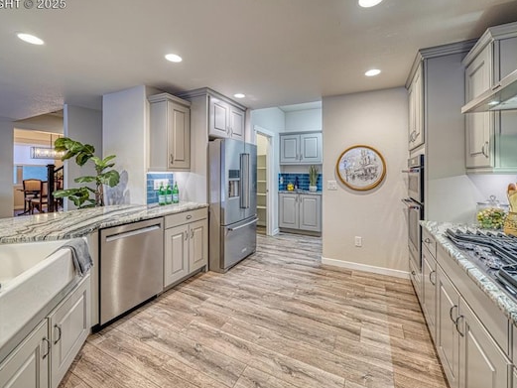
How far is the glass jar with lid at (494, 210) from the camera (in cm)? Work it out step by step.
Endpoints: (491, 195), (491, 230)
Physical size ≈ 26.7 cm
Size in pixels = 230 - 195 = 35 px
Focal length ≈ 240 px
Distance from the camera = focal length · physical size / size in pixels = 240 · 26.7 / 35 = 183.1 cm
